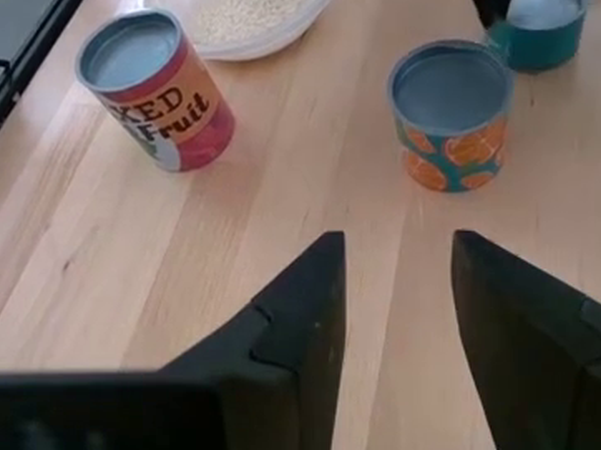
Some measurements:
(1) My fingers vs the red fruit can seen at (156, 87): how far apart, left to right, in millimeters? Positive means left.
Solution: 120
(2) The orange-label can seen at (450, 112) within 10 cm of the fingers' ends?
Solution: No.
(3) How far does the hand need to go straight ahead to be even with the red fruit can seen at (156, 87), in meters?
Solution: 0.197
